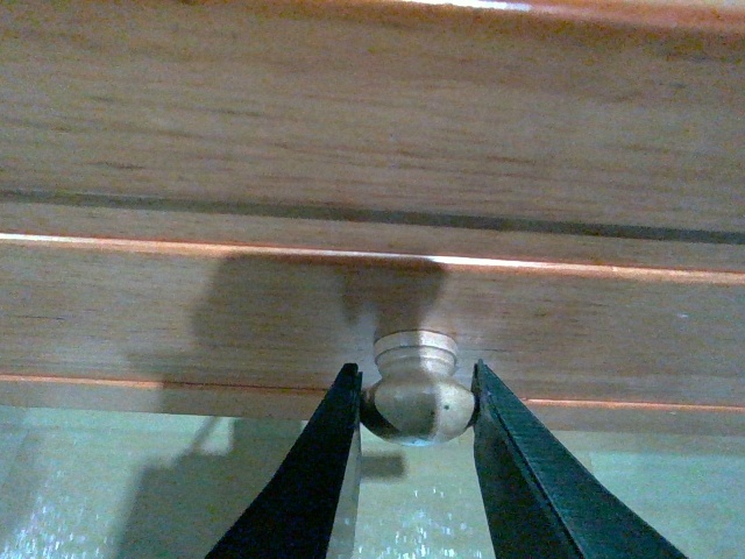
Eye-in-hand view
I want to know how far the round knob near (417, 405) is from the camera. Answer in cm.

about 8.6 centimetres

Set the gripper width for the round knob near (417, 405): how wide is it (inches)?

about 0.7 inches

